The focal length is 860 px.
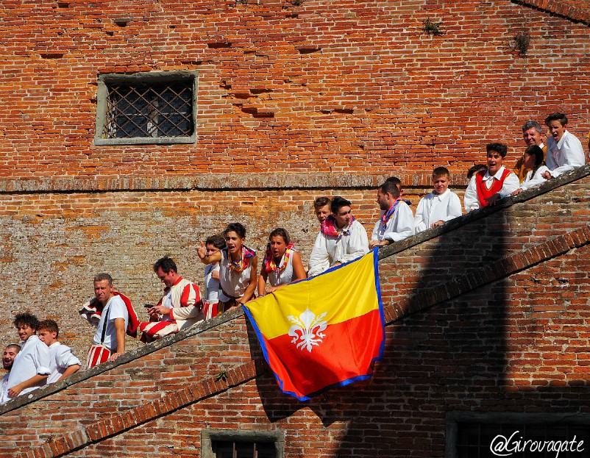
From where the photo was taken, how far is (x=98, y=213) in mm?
13438

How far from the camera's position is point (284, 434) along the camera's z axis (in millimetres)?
9422

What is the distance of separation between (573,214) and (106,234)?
23.5 feet

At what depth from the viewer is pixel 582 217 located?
30.5 feet

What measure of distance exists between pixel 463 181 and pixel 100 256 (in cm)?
562

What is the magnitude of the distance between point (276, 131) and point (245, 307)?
452cm

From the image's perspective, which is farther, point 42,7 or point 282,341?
point 42,7

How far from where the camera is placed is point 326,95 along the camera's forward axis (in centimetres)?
1343

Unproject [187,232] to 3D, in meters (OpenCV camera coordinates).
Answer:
(-1.65, 0.06, 13.19)

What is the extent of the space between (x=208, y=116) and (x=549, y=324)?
6635mm

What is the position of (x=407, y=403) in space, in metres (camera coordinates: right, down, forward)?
(1.21, 1.88, 9.27)

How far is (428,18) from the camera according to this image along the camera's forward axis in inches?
527

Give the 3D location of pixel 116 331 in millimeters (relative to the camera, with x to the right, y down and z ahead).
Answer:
(-2097, 1211, 10109)

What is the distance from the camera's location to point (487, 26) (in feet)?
43.4

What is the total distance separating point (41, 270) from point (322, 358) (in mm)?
5751

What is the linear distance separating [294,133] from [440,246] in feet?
15.0

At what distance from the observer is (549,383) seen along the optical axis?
9070 millimetres

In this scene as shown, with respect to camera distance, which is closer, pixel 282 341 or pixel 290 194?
pixel 282 341

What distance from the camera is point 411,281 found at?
945 centimetres

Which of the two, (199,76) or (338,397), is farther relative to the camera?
(199,76)

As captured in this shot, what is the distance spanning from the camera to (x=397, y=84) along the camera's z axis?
13.3 metres
